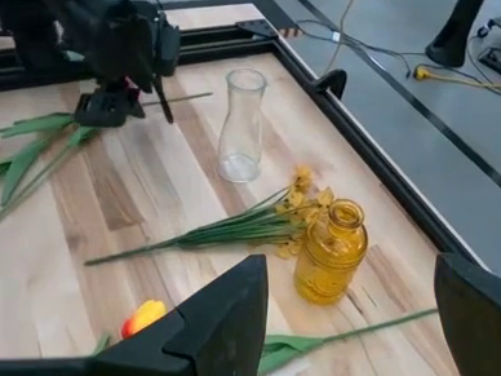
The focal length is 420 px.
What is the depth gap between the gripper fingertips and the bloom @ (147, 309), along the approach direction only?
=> 0.242 metres.
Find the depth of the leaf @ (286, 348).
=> 0.413 metres.
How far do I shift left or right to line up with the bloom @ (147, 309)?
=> 0.171 metres to the left.
